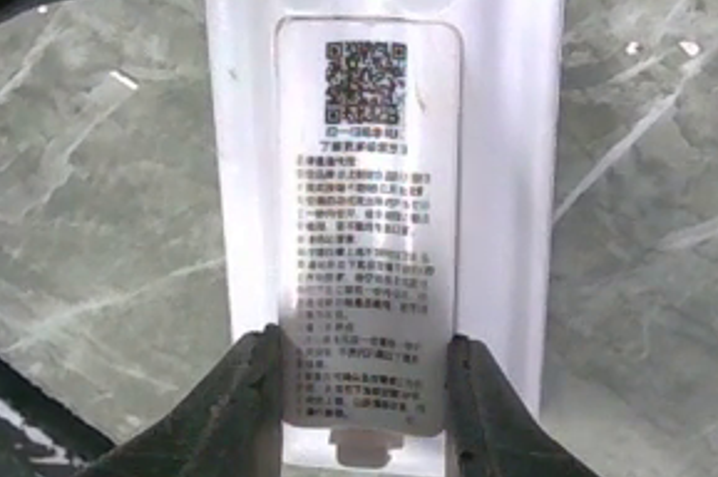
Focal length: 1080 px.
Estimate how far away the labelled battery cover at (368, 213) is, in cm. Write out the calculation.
Physical size: about 6.2 cm
Endpoints: (368, 21), (368, 465)
Apparent size = 465 - 21 = 444 px
Depth = focal length * physical size / apparent size = 1080 * 6.2 / 444 = 15.1 cm
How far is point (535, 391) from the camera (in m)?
0.172
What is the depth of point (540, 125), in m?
0.144
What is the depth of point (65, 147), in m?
0.180
